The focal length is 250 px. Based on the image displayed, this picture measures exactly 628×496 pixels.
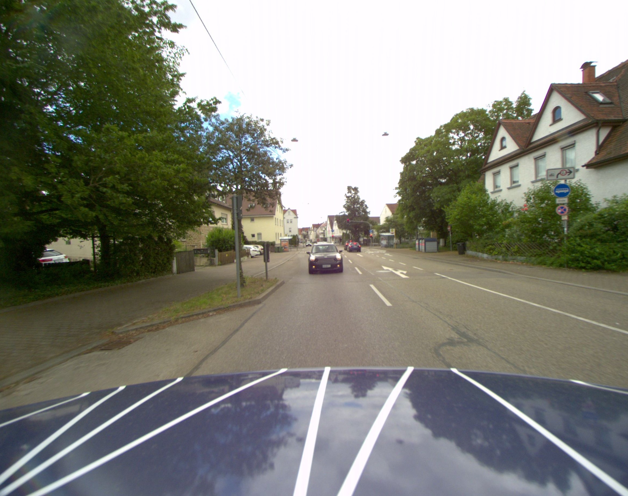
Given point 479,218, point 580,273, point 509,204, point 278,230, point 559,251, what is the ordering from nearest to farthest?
point 580,273 → point 559,251 → point 479,218 → point 509,204 → point 278,230

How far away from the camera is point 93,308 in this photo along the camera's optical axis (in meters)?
7.00

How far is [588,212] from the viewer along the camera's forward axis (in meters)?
10.1

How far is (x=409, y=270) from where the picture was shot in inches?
541

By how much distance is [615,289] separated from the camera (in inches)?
279

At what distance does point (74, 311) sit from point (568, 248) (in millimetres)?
16865

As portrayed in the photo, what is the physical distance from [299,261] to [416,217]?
16.7m

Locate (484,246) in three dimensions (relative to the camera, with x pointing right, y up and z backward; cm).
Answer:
(1110, 10, -1532)

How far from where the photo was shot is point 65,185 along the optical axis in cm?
647

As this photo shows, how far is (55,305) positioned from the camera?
7181 mm

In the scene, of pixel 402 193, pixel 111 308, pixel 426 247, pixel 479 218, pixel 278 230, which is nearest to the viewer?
pixel 111 308

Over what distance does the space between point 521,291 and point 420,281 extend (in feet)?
10.8

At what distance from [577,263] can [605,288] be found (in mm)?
2361

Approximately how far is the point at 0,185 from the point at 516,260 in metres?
18.9

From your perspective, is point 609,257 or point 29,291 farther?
point 609,257

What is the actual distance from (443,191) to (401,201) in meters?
10.4

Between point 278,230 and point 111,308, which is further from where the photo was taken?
point 278,230

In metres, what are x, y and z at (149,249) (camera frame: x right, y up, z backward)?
(-6.79, -0.04, -10.62)

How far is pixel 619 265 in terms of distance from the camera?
8.60 m

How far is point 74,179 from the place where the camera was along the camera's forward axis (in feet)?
21.4

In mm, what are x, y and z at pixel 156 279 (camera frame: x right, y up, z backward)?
(-6946, -1376, -11363)

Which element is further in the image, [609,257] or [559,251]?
[559,251]

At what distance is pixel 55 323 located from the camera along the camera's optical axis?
581 centimetres
